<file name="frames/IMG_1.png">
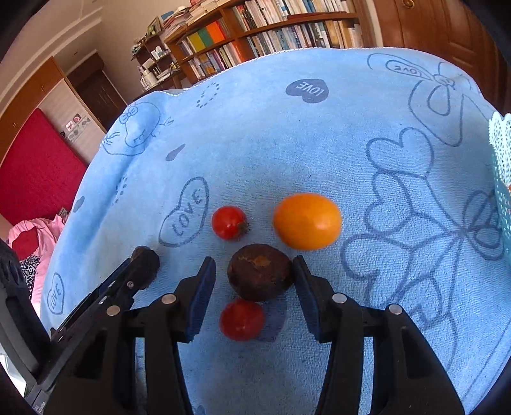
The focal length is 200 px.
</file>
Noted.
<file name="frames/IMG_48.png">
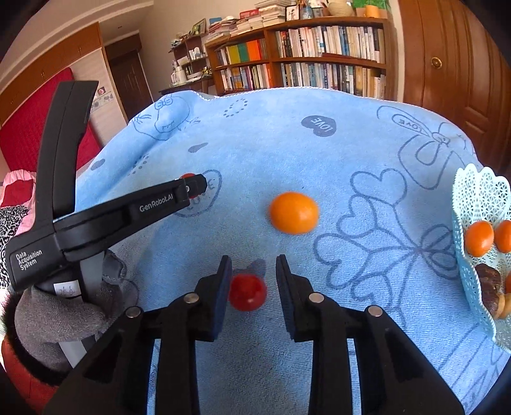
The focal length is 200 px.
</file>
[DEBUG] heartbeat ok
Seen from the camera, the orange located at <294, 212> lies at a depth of one hundred fifty-six millimetres.
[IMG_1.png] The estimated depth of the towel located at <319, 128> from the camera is one hundred eighty-one millimetres.
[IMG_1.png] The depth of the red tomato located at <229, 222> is one hundred forty-two millimetres.
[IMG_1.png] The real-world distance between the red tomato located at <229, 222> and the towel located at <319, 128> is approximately one hundred thirty-two millimetres.
